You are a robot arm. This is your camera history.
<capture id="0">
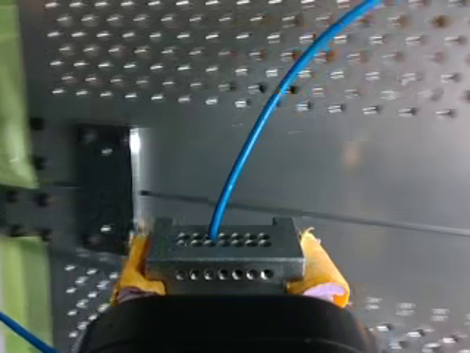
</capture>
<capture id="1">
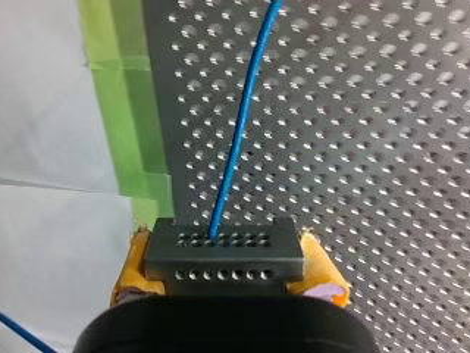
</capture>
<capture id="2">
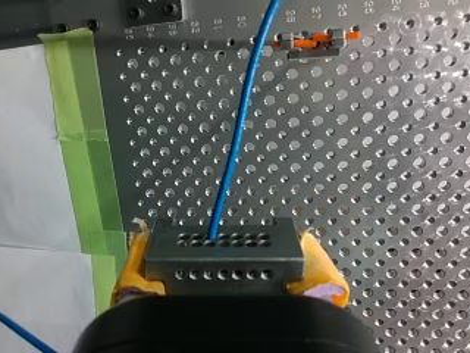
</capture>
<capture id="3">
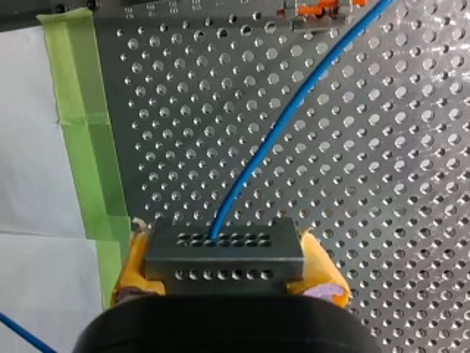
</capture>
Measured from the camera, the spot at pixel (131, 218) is 17.2 inches away.
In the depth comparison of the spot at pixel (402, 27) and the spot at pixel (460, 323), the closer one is the spot at pixel (402, 27).
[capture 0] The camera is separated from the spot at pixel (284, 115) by 11.2 inches.
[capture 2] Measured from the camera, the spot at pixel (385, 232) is 15.6 inches away.
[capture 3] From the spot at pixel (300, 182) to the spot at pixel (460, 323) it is 7.7 inches.
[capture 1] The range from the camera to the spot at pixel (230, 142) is 14.3 inches.
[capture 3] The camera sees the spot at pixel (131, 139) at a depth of 16.3 inches.
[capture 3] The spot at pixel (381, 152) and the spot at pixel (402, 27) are 3.9 inches apart.
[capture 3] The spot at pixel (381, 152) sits 14.9 inches from the camera.
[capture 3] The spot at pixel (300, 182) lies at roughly 15.6 inches from the camera.
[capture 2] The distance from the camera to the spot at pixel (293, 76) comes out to 14.8 inches.
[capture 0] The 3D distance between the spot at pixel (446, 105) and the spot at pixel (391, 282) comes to 4.5 inches.
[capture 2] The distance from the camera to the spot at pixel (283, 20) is 14.4 inches.
